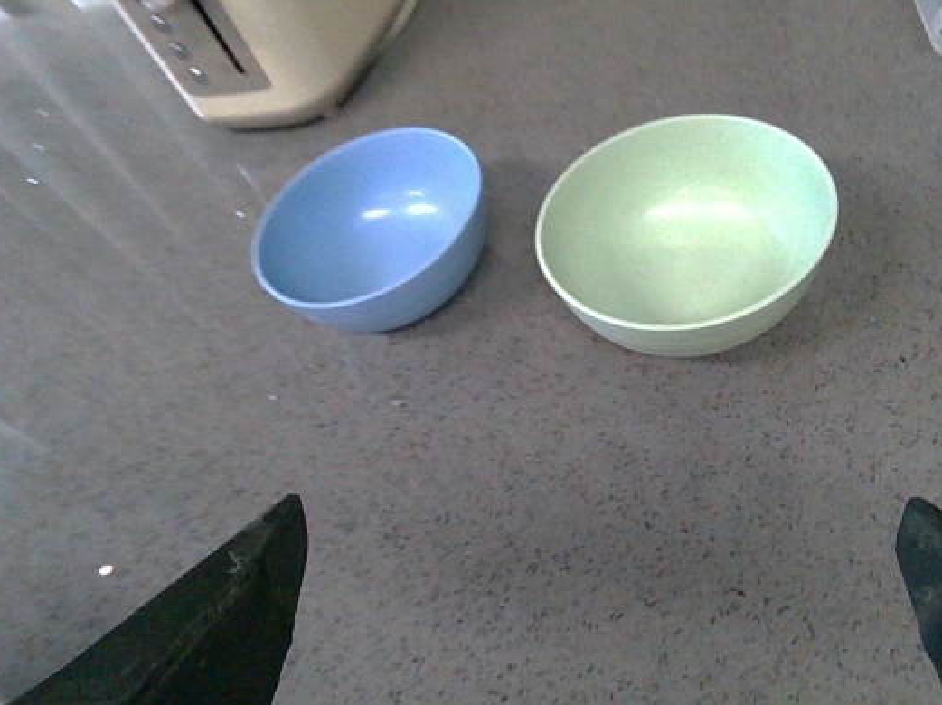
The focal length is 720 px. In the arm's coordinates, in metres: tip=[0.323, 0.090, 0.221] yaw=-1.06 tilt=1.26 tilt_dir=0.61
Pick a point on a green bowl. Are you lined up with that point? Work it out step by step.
Green bowl: at (689, 232)
Where the gripper would land if lowered straight down: below the picture
Error right in the picture ≈ 0.028 m
Error up in the picture ≈ 0.244 m
Picture right, in the arm's axes = (cos(yaw), sin(yaw)) = (cos(-1.06), sin(-1.06)) = (0.489, -0.872)
Picture up, in the arm's axes = (-sin(yaw), cos(yaw)) = (0.872, 0.489)
Move = error right * picture right + error up * picture up = 0.028 * (0.489, -0.872) + 0.244 * (0.872, 0.489) = (0.226, 0.095) m
Target = tip + move = (0.323, 0.090) + (0.226, 0.095) = (0.549, 0.185) m
Length of the move = sqrt(0.226^2 + 0.095^2) = 0.245 m
Lined up (within 0.02 m)? 0.245 >= 0.02, so no
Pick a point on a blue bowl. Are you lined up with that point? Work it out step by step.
Blue bowl: at (373, 230)
Where the gripper would land if lowered straight down: below the picture
Error right in the picture ≈ -0.153 m
Error up in the picture ≈ 0.293 m
Picture right, in the arm's axes = (cos(yaw), sin(yaw)) = (cos(-1.06), sin(-1.06)) = (0.489, -0.872)
Picture up, in the arm's axes = (-sin(yaw), cos(yaw)) = (0.872, 0.489)
Move = error right * picture right + error up * picture up = -0.153 * (0.489, -0.872) + 0.293 * (0.872, 0.489) = (0.181, 0.277) m
Target = tip + move = (0.323, 0.090) + (0.181, 0.277) = (0.504, 0.367) m
Length of the move = sqrt(0.181^2 + 0.277^2) = 0.331 m
Lined up (within 0.02 m)? 0.331 >= 0.02, so no
